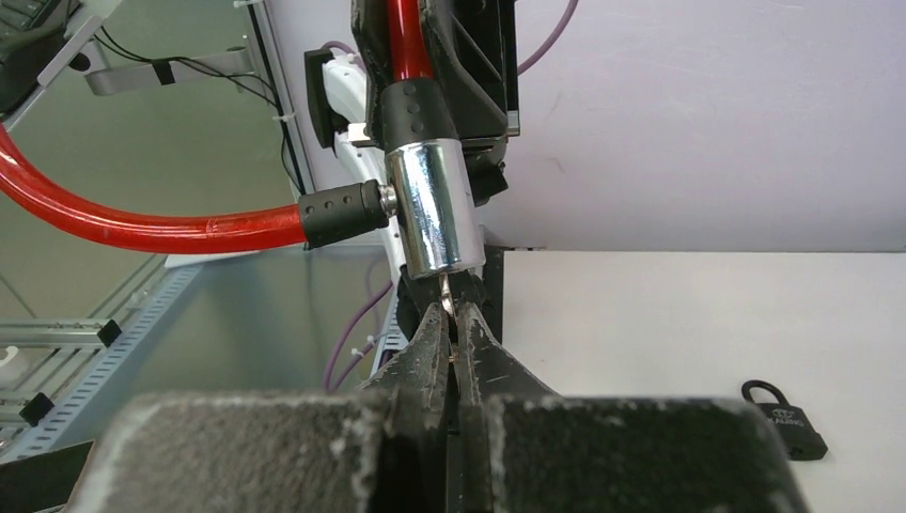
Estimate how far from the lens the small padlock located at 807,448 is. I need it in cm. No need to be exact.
Depth: 42 centimetres.
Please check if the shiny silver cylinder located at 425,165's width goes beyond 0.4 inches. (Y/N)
Y
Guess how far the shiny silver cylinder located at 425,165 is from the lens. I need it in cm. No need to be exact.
About 13 centimetres from the camera.
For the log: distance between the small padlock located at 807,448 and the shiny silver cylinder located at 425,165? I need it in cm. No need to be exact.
Around 49 centimetres, point to point.
